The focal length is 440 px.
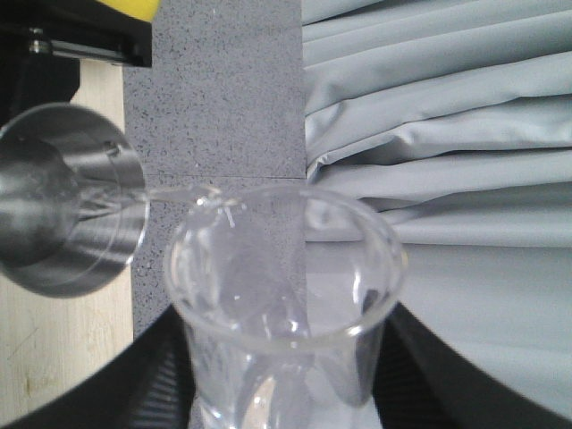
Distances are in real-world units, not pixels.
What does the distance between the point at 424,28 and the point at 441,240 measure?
24.5cm

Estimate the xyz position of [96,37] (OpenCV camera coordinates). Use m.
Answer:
(-0.066, -0.057, 0.151)

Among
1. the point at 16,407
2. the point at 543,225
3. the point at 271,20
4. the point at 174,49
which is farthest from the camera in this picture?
the point at 271,20

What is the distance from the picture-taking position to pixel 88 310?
26.6 centimetres

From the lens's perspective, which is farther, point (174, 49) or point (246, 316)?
point (174, 49)

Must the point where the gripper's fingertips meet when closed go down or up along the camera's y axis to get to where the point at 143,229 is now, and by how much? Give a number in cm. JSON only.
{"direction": "up", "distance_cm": 2.5}

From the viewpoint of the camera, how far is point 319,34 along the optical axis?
22.82 inches

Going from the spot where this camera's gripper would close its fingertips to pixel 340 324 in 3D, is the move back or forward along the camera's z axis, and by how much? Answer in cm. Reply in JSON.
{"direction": "forward", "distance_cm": 2.9}

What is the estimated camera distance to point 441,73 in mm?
518

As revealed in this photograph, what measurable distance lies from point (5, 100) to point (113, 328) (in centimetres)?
19.7

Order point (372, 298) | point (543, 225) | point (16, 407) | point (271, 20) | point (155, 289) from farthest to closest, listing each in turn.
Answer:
point (271, 20), point (543, 225), point (155, 289), point (16, 407), point (372, 298)

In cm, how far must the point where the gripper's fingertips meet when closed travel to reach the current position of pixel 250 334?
3.2

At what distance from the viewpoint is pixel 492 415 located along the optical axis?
2.53 inches

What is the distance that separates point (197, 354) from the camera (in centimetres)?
10.4

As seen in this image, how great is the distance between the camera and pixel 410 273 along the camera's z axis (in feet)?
1.874

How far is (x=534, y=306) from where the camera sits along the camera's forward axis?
50.8 cm

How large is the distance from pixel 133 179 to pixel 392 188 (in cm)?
43.0

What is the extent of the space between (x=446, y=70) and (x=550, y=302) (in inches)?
11.47

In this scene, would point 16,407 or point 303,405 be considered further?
point 16,407

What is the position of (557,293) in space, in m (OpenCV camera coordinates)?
(0.304, 0.101, 0.502)

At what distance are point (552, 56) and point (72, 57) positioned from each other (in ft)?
1.544

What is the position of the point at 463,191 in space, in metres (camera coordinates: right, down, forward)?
(0.196, -0.015, 0.495)

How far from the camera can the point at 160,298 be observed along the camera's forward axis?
34.4 cm

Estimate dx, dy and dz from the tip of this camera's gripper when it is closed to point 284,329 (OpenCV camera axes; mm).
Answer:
(-2, 10, 29)

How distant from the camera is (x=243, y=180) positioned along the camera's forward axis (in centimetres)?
45.2

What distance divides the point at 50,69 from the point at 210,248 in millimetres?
71
